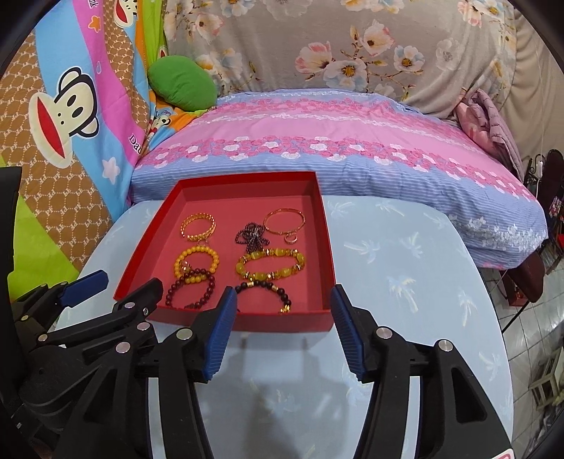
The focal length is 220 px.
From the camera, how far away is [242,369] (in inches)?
7.16

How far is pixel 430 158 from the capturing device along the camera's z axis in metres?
0.429

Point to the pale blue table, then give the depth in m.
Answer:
(406,282), 0.237 m

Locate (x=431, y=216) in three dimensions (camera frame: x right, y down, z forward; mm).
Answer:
(264, -38, 323)

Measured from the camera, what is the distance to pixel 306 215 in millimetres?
334

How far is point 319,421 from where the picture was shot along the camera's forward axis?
14.2 cm

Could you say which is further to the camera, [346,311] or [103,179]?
[103,179]

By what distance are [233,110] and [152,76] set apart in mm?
372

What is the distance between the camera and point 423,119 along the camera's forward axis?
29.23 inches

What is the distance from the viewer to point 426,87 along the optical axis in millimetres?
713

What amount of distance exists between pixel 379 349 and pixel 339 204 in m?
0.302

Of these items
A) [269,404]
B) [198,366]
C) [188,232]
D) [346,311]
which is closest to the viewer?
[198,366]

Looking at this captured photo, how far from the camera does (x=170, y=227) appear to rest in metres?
0.324

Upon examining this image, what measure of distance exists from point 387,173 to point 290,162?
188 millimetres

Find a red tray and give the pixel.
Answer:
(326, 247)

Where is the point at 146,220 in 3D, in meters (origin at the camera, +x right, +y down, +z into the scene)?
(-0.256, -0.031, 0.352)

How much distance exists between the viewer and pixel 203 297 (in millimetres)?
234

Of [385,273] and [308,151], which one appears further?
[308,151]

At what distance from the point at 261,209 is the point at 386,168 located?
257mm
